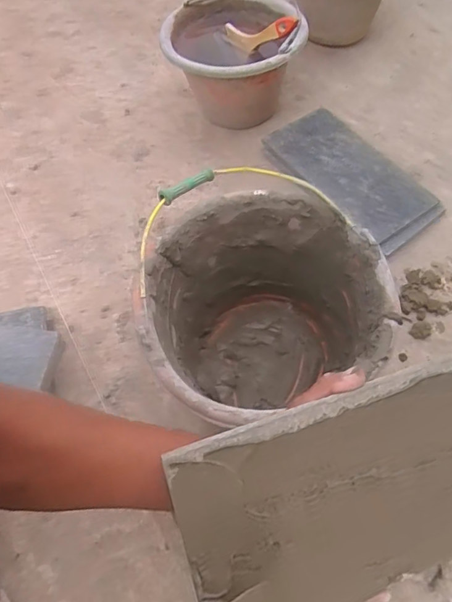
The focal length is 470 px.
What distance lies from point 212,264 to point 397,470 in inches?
13.45

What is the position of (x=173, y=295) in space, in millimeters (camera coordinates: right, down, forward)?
(-63, -8, 581)

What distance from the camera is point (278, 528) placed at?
351mm

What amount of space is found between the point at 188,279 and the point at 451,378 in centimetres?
33.1

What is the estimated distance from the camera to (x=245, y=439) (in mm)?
350

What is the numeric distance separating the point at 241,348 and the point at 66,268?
12.49 inches

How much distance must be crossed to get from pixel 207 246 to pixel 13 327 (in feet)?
0.87

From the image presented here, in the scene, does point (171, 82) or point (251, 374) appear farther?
point (171, 82)

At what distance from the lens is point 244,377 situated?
0.64 metres

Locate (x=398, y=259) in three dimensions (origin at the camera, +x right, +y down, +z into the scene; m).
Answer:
(0.272, -0.066, 0.727)

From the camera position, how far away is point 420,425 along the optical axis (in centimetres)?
38.2

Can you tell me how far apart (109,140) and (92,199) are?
0.15 meters

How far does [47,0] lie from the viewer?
3.683 ft

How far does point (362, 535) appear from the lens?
36.6 centimetres

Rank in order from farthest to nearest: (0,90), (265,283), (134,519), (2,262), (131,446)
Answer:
(0,90)
(2,262)
(265,283)
(134,519)
(131,446)

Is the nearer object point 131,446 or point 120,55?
point 131,446

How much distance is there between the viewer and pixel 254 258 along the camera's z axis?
64.2 centimetres

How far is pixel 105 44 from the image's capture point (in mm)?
1064

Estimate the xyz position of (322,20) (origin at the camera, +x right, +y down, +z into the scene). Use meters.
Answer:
(0.198, -0.576, 0.918)

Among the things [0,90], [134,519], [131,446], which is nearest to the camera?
[131,446]

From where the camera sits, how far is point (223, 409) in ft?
1.44

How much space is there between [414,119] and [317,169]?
0.26 metres

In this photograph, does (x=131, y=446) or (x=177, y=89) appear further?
(x=177, y=89)
